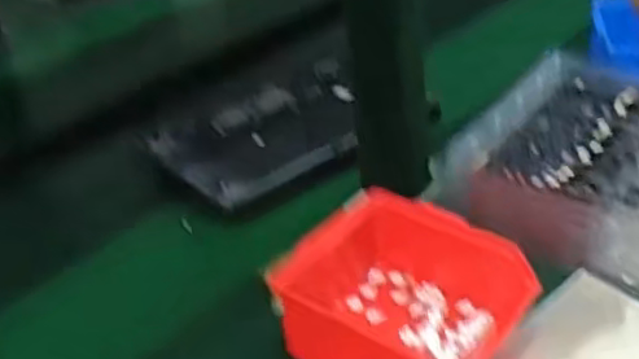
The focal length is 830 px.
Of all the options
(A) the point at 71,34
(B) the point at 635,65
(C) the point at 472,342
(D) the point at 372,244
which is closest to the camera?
(C) the point at 472,342

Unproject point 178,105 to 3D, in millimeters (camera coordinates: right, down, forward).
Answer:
(-142, -75, 835)

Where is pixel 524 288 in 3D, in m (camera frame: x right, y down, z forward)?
(0.135, 0.071, 0.540)

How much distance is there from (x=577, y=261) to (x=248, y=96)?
38.7 cm

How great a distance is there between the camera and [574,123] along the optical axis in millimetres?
662

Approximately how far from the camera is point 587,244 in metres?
0.58

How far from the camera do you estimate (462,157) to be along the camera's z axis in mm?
655

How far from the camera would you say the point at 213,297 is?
1.931 feet

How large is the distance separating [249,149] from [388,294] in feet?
0.74

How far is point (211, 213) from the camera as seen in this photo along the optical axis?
683mm

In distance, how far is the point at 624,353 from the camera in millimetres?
525

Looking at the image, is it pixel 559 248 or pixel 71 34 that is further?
pixel 71 34

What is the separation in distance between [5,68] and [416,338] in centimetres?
80.3

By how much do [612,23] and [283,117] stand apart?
344 mm

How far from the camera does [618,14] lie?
0.82 metres

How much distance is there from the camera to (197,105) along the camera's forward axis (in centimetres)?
83.1

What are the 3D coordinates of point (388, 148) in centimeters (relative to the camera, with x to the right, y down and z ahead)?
(5.3, -2.4, 63.6)

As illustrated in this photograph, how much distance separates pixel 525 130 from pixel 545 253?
10.8 cm

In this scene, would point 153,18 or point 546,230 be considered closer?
point 546,230

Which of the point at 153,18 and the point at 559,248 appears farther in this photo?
the point at 153,18

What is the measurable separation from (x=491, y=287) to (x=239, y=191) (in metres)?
0.24

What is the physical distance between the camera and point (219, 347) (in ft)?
1.84

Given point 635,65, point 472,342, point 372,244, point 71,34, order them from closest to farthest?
1. point 472,342
2. point 372,244
3. point 635,65
4. point 71,34
